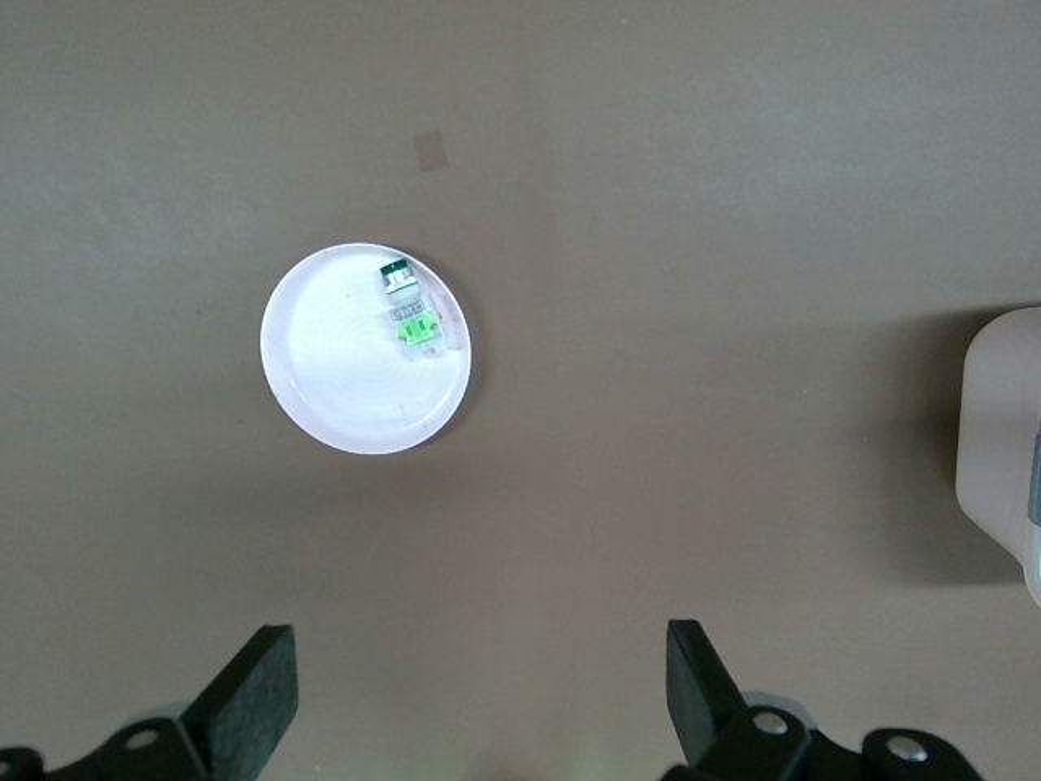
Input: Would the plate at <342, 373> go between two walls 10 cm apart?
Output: Nope
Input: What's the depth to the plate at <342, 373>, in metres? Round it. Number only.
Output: 0.57
